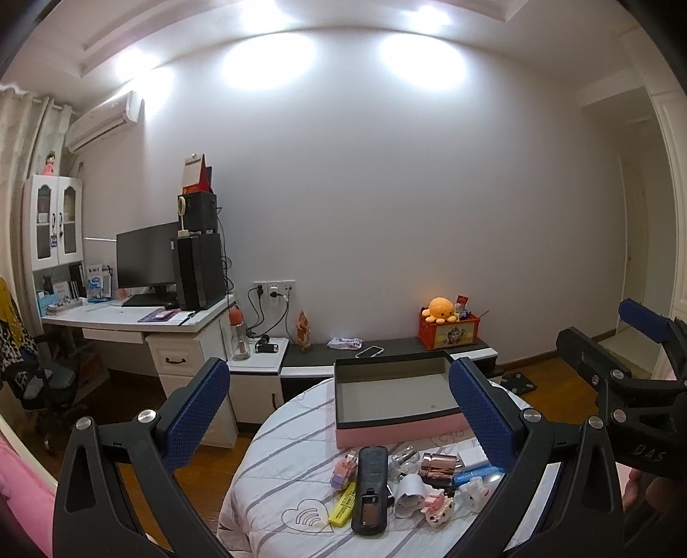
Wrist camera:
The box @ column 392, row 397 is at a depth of 52 cm.
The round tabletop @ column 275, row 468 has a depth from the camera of 34 cm.
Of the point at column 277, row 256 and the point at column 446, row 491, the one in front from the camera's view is the point at column 446, row 491.
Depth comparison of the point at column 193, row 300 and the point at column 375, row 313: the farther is the point at column 375, row 313.
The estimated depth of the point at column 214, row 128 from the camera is 129 cm.
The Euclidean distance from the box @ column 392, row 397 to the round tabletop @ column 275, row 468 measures 29 cm.
